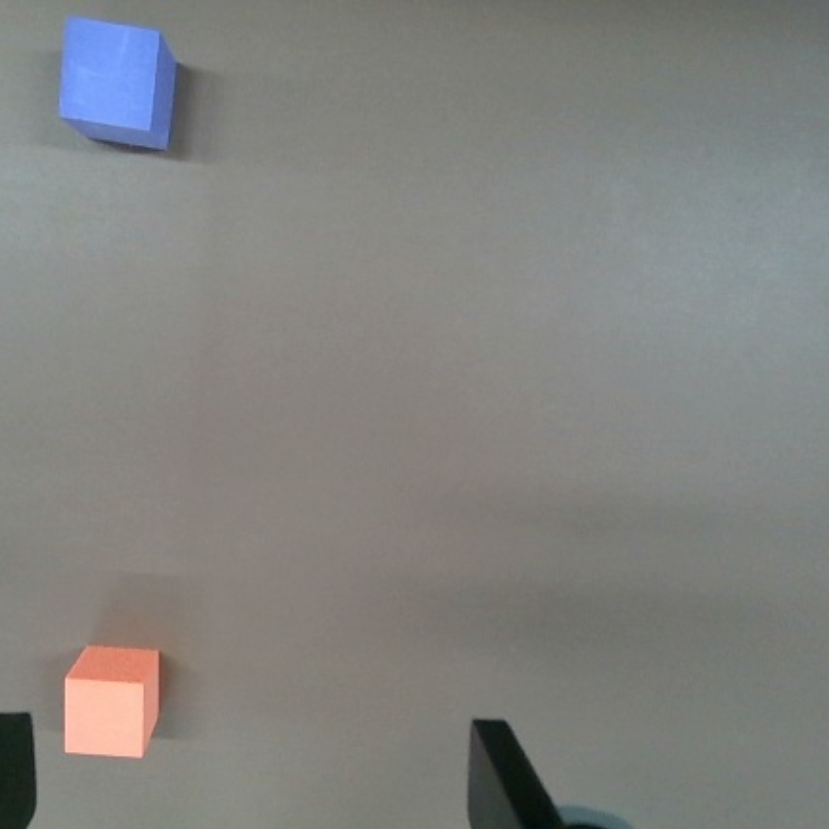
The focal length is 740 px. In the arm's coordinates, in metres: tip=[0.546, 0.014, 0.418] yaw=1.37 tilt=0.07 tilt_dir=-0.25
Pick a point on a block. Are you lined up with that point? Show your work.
Block: pixel (113, 680)
Spot straight below the gripper: (289, 440)
Gap right in the image ≈ -0.136 m
Gap up in the image ≈ -0.174 m
Image right, in the arm's axes = (cos(yaw), sin(yaw)) = (cos(1.37), sin(1.37)) = (0.199, 0.980)
Image up, in the arm's axes = (-sin(yaw), cos(yaw)) = (-0.980, 0.199)
Move = gap right × image right + gap up × image up = -0.136 × (0.199, 0.980) + (-0.174) × (-0.980, 0.199) = (0.143, -0.168) m
Target = tip + move = (0.546, 0.014) + (0.143, -0.168) = (0.689, -0.154) m
Length of the move = √(0.143² + (-0.168)²) = 0.221 m
Lined up (within 0.02 m)? 0.221 ≥ 0.02, so no
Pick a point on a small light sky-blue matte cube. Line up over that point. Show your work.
Small light sky-blue matte cube: pixel (117, 67)
Spot straight below the gripper: (289, 440)
Gap right in the image ≈ -0.103 m
Gap up in the image ≈ 0.251 m
Image right, in the arm's axes = (cos(yaw), sin(yaw)) = (cos(1.37), sin(1.37)) = (0.199, 0.980)
Image up, in the arm's axes = (-sin(yaw), cos(yaw)) = (-0.980, 0.199)
Move = gap right × image right + gap up × image up = -0.103 × (0.199, 0.980) + 0.251 × (-0.980, 0.199) = (-0.266, -0.051) m
Target = tip + move = (0.546, 0.014) + (-0.266, -0.051) = (0.280, -0.037) m
Length of the move = √((-0.266)² + (-0.051)²) = 0.271 m
Lined up already (within 0.02 m)? 0.271 ≥ 0.02, so no
